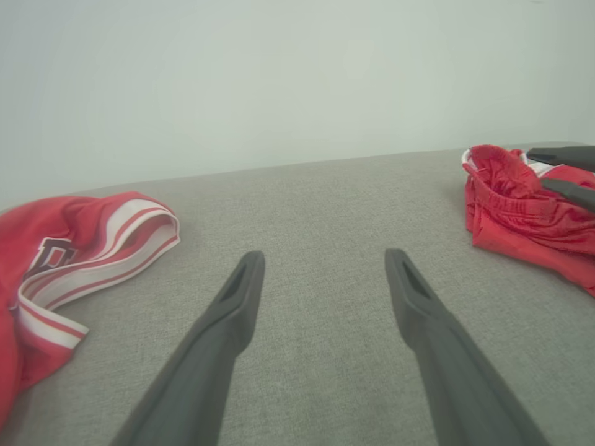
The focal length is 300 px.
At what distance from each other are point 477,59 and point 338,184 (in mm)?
456

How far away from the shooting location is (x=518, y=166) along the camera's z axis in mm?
268

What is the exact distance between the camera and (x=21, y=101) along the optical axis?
1.673ft

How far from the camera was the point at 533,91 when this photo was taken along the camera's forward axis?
2.032ft

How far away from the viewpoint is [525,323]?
0.206 meters

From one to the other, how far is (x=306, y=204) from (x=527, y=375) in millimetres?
253

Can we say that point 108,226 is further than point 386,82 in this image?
No

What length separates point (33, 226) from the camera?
9.08 inches

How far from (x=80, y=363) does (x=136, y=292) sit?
61 mm

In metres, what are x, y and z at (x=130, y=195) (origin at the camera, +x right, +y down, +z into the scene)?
(-0.129, -0.021, 0.250)

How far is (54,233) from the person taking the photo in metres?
0.235

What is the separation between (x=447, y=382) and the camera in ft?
0.191

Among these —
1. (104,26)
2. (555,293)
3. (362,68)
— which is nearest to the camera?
(555,293)

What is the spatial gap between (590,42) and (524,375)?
2.558 ft

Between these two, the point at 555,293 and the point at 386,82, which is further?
the point at 386,82

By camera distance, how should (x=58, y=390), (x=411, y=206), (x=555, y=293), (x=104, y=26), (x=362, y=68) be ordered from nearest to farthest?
(x=58, y=390) < (x=555, y=293) < (x=411, y=206) < (x=104, y=26) < (x=362, y=68)

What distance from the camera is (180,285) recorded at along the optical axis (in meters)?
0.253

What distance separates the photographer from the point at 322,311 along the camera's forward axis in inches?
8.81

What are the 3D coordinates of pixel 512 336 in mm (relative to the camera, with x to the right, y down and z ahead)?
(156, 83, 200)

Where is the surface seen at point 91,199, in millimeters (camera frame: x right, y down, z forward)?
(-153, -17, 241)

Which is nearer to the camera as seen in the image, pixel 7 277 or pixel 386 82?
pixel 7 277

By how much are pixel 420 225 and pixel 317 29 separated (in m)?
0.404

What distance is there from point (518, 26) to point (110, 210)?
750 millimetres
